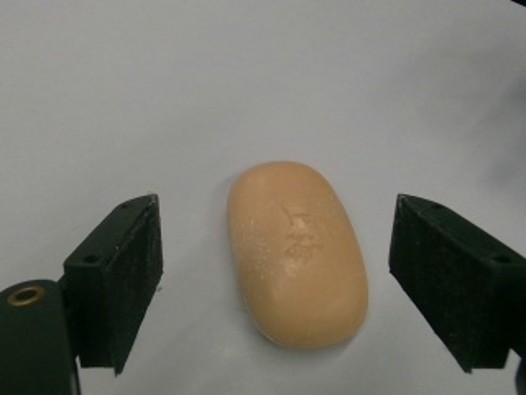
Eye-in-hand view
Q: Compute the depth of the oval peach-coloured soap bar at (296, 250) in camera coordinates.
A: 15.1 centimetres
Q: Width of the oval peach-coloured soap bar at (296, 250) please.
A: 5.5 centimetres
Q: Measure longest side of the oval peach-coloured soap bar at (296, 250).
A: 8.6 centimetres
